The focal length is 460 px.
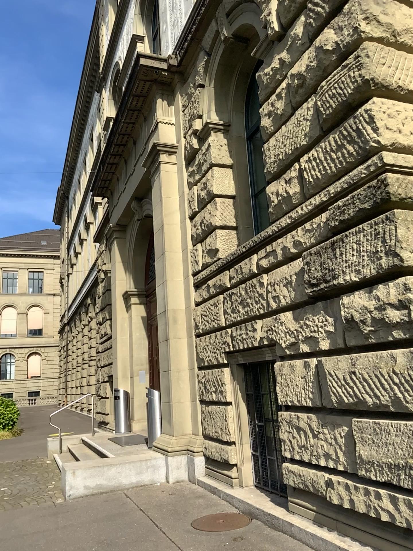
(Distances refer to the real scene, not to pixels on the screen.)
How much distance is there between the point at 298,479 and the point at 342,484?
0.68 metres

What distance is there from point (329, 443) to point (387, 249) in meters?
1.77

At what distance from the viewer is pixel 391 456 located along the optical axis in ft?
10.8

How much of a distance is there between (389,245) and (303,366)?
156cm

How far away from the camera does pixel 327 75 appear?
4281 millimetres

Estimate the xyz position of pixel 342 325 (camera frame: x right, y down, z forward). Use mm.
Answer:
(1175, 477, 3959)

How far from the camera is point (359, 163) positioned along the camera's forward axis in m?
3.94

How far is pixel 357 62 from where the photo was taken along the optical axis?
3977 millimetres

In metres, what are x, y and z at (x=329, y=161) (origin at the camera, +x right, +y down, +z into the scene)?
(1.15, -1.01, 4.28)

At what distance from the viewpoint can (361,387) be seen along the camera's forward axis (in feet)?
11.9

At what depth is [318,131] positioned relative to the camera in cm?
447

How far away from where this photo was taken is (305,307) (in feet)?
14.8

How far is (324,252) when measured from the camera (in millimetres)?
4164

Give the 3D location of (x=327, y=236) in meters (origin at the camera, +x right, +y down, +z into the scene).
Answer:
(1.11, -0.30, 4.19)

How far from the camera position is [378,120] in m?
3.77
